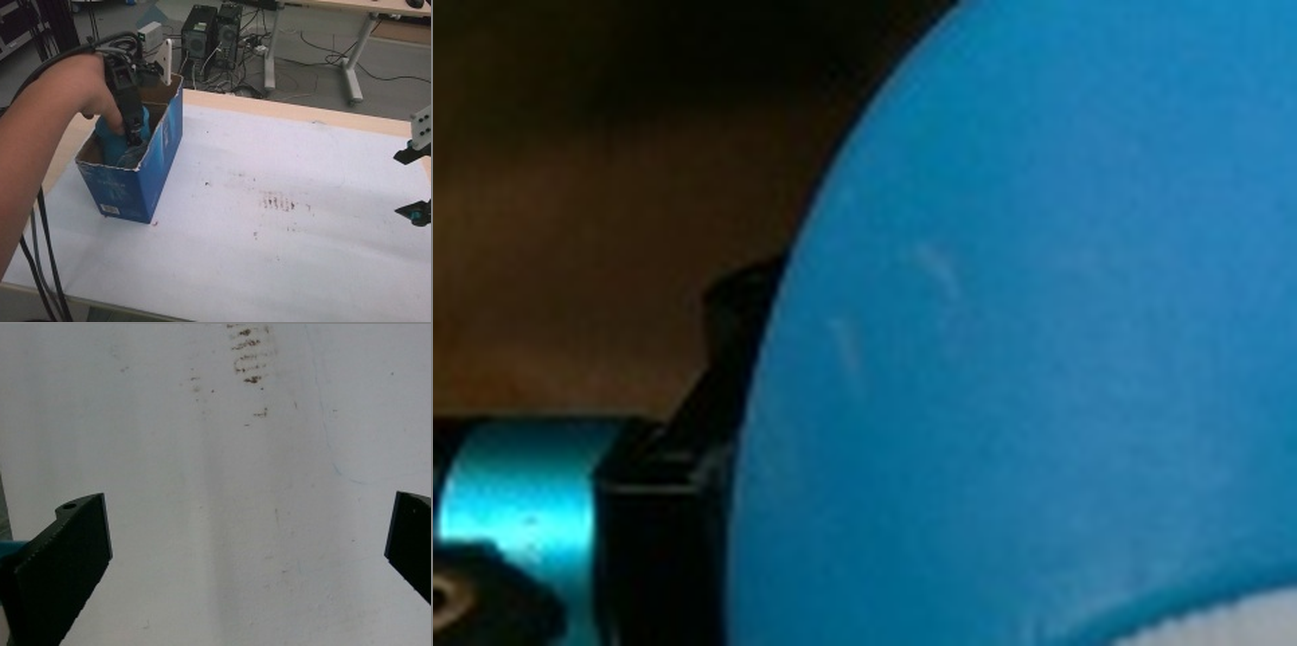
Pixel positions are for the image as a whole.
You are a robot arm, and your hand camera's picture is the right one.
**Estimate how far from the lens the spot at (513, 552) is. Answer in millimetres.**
86

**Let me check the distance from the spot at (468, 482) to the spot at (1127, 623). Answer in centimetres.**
4.3

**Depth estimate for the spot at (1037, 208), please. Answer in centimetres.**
7.2

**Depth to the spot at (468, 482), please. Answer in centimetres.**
8.9

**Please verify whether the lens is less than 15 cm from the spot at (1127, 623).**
yep

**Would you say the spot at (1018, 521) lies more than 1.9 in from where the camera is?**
yep

